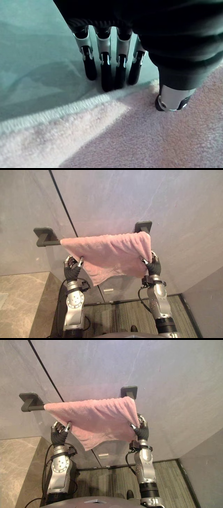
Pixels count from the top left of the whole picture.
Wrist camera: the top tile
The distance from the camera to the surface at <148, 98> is 11 centimeters.
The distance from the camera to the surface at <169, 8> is 4 centimeters.
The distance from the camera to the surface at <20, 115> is 12 centimeters.
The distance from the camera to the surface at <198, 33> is 4 centimeters.
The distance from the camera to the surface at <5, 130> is 10 centimeters.
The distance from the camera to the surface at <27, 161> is 10 centimeters.
